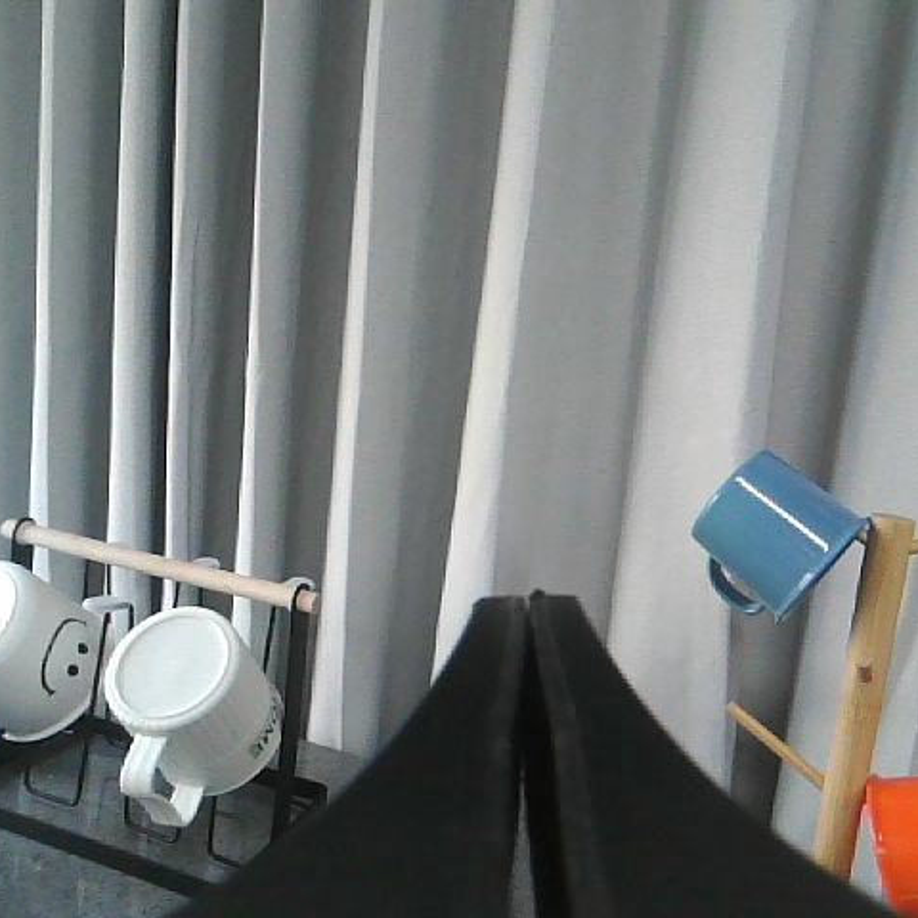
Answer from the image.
<question>The curtain at pixel (492, 285) — depth? Roughly is fine. Answer in a sentence.</question>
<answer>Measured from the camera, the curtain at pixel (492, 285) is 66 cm away.</answer>
<question>Is the blue mug at pixel (777, 530) small enough across to fit a 13 cm opening?</question>
<answer>Yes</answer>
<question>dist the rack mugs at pixel (196, 708) to the curtain at pixel (492, 285)? Roughly is fine. Answer in a sentence.</question>
<answer>The rack mugs at pixel (196, 708) and the curtain at pixel (492, 285) are 33 cm apart.</answer>
<question>Compute the depth of the tree at pixel (867, 689) in camera coordinates. Roughly is fine. Answer in a sentence.</question>
<answer>The depth at the tree at pixel (867, 689) is 49 cm.</answer>
